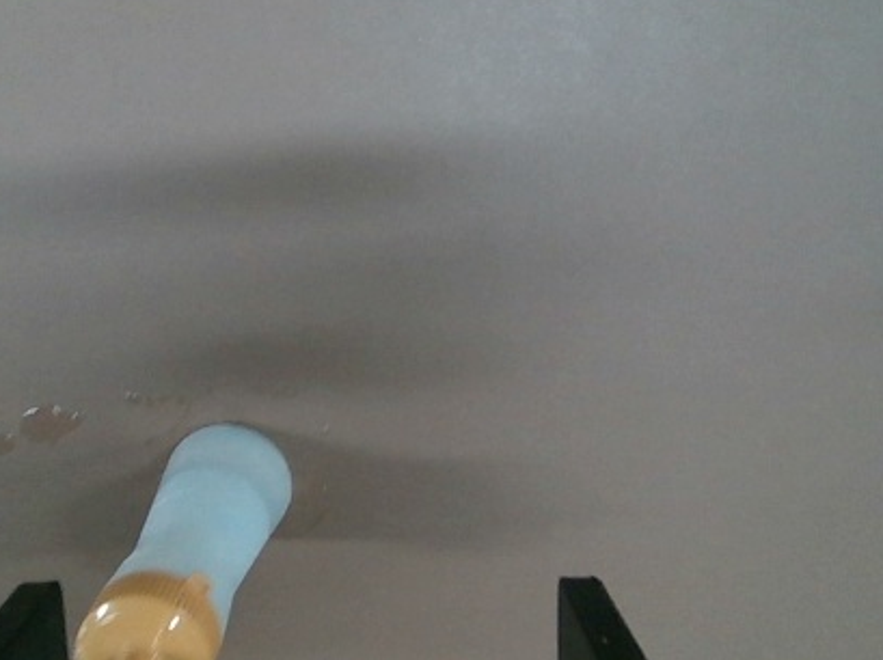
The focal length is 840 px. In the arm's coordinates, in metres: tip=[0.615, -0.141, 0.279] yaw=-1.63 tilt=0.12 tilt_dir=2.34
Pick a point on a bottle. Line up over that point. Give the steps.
Bottle: pixel (193, 566)
Where the gripper would land: (387, 288)
Error right in the picture ≈ -0.069 m
Error up in the picture ≈ -0.080 m
Picture right, in the arm's axes = (cos(yaw), sin(yaw)) = (cos(-1.63), sin(-1.63)) = (-0.059, -0.998)
Picture up, in the arm's axes = (-sin(yaw), cos(yaw)) = (0.998, -0.059)
Move = error right × picture right + error up × picture up = -0.069 × (-0.059, -0.998) + (-0.080) × (0.998, -0.059) = (-0.076, 0.074) m
Target = tip + move = (0.615, -0.141) + (-0.076, 0.074) = (0.539, -0.067) m
Distance to move = √((-0.076)² + 0.074²) = 0.106 m
Lined up before moving (within 0.02 m)? 0.106 ≥ 0.02, so no
